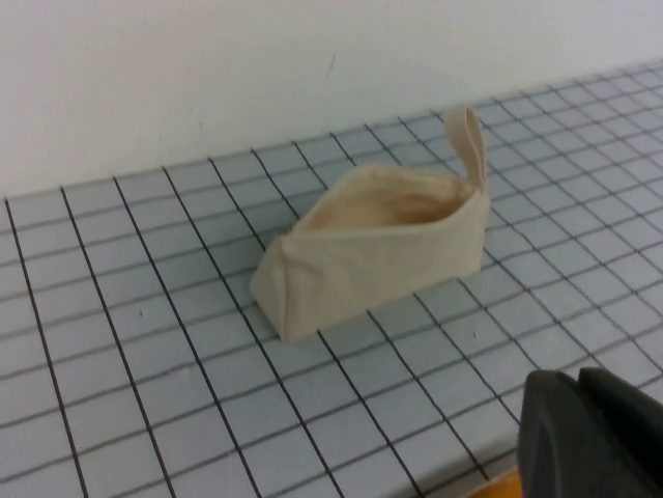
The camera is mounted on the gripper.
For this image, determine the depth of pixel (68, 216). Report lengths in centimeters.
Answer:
54.5 centimeters.
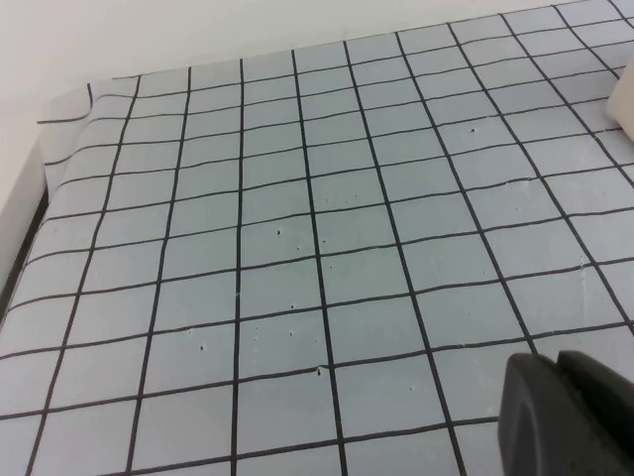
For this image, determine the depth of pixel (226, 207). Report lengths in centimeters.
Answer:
39.7 centimeters.
